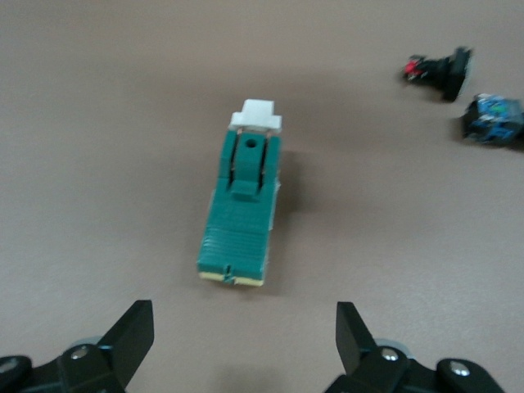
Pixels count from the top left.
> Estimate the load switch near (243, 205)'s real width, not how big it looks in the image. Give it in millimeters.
I'd estimate 44 mm.
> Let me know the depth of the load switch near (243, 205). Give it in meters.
About 0.222 m from the camera.
